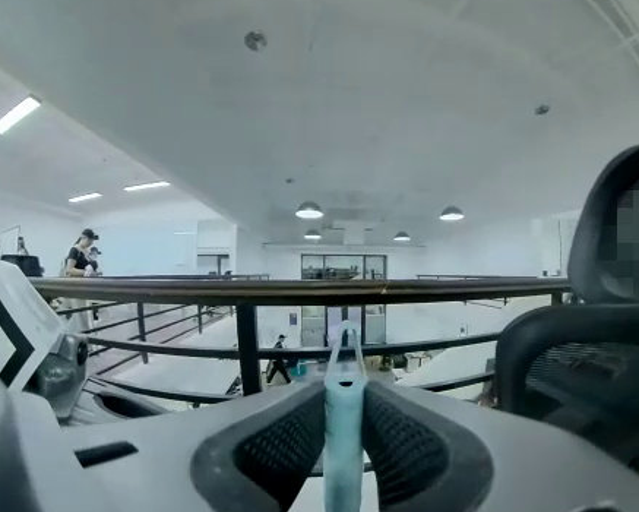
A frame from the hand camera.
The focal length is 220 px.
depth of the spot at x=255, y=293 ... 66.3 centimeters.
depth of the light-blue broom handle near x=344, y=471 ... 8.6 centimeters.
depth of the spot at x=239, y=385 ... 423.5 centimeters.
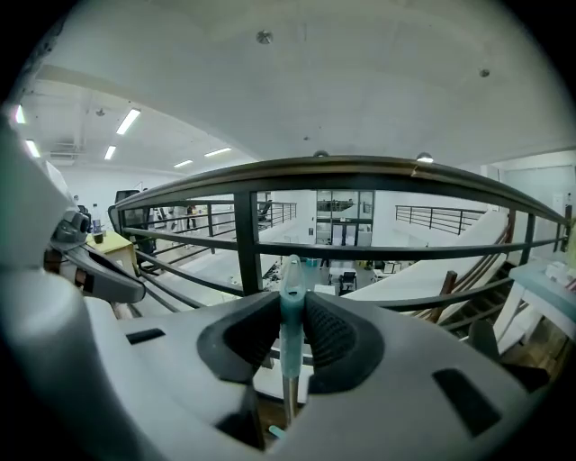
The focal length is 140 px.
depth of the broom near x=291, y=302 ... 9.6 centimeters.
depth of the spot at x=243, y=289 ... 42.0 centimeters.
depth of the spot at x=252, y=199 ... 36.7 centimeters.
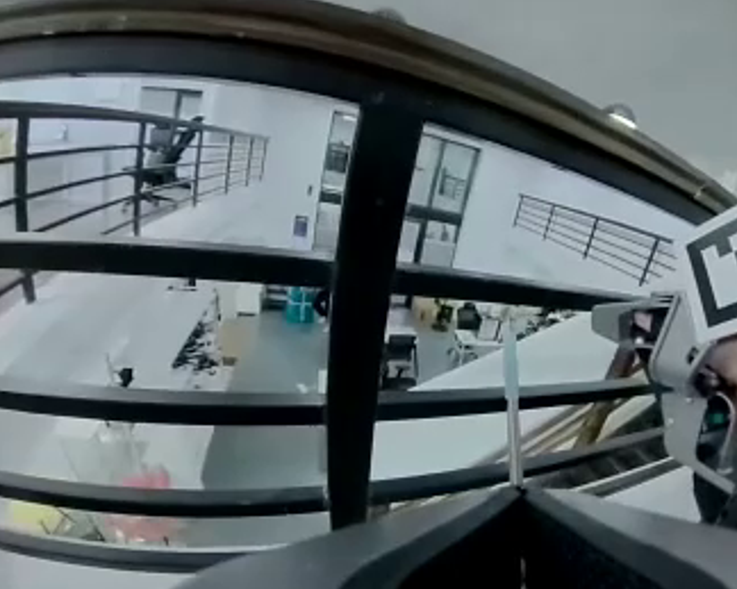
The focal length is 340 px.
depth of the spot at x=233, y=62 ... 27.6 centimeters.
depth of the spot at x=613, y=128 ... 30.3 centimeters.
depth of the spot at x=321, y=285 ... 36.6 centimeters.
